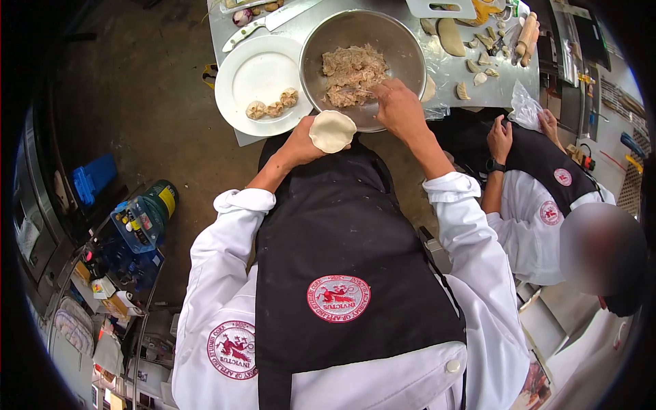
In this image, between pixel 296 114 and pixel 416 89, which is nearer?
pixel 416 89

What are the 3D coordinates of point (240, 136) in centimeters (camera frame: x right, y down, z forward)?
(-25.0, -18.0, 48.2)

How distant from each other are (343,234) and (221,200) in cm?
24.0

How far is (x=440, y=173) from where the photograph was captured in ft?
1.124

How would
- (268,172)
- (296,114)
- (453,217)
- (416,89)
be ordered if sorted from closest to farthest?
(453,217)
(268,172)
(416,89)
(296,114)

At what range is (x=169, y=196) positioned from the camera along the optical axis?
118.1cm

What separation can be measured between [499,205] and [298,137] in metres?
0.634

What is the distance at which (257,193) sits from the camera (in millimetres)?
358

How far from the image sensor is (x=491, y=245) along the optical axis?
10.21 inches

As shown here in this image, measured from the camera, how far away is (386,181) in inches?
21.96

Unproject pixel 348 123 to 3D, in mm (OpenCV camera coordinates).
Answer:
(20, -156, 377)

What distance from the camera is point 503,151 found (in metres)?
0.489

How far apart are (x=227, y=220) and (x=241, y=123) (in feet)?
0.855

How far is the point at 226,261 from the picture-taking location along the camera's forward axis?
0.294 metres

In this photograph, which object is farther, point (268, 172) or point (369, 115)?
point (369, 115)

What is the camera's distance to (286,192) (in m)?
0.413

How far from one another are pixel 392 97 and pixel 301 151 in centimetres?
19.1

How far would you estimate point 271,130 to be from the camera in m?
0.486

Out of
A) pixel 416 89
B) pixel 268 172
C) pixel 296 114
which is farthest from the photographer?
pixel 296 114

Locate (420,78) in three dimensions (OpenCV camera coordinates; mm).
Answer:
(189, -292, 391)

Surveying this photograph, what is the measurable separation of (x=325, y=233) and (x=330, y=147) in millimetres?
186

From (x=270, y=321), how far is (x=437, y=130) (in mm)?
1109
